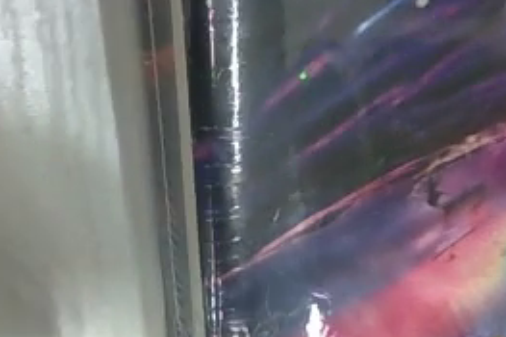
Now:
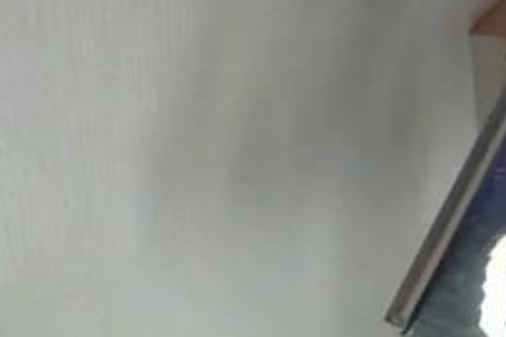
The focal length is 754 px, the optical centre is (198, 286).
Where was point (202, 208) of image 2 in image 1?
hidden
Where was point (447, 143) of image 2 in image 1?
out of view
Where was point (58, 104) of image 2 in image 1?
hidden
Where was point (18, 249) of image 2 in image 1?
out of view
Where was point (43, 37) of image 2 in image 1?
hidden
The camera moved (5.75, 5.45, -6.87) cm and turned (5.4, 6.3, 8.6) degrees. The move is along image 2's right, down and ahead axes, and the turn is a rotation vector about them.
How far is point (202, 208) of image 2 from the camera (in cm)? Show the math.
Same point in image 1: hidden, so can't triangulate
Depth: about 31.5 cm
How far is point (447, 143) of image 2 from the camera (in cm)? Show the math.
Same point in image 1: out of view, so can't triangulate
Depth: about 43.9 cm
